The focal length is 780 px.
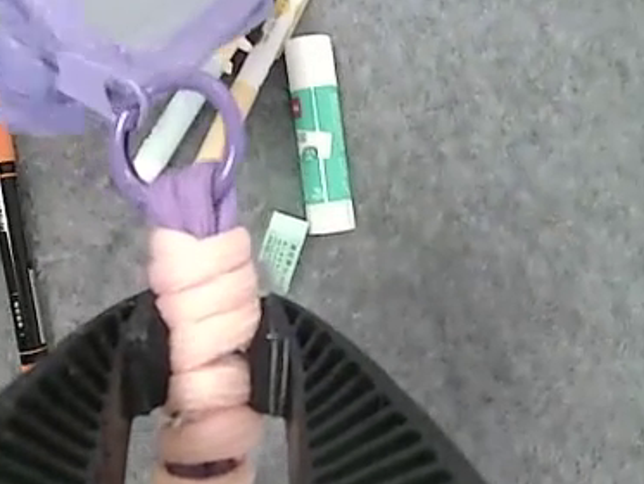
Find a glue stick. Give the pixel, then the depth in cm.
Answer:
(318,130), 31.5 cm

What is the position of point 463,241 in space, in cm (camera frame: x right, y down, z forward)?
(6.3, -0.1, 35.5)

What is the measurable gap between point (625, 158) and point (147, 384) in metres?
0.328

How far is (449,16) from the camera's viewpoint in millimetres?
355

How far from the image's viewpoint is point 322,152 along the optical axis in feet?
1.037

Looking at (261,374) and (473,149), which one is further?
(473,149)

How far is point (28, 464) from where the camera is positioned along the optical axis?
0.295 feet

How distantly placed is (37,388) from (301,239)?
0.224m

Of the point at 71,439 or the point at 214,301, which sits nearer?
the point at 71,439

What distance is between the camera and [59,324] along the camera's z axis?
0.955 ft

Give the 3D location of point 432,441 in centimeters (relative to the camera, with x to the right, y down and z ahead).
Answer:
(1.3, 2.4, 9.8)

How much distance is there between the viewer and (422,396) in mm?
346

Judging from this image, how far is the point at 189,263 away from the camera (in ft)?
0.415

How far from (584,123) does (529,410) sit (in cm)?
13.7

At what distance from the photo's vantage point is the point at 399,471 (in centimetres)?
9.4

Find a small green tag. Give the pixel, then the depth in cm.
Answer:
[284,251], 32.1 cm

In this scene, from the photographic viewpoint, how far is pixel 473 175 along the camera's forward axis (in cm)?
35.8

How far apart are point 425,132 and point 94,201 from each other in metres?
0.149

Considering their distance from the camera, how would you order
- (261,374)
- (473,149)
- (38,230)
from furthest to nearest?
(473,149) > (38,230) > (261,374)
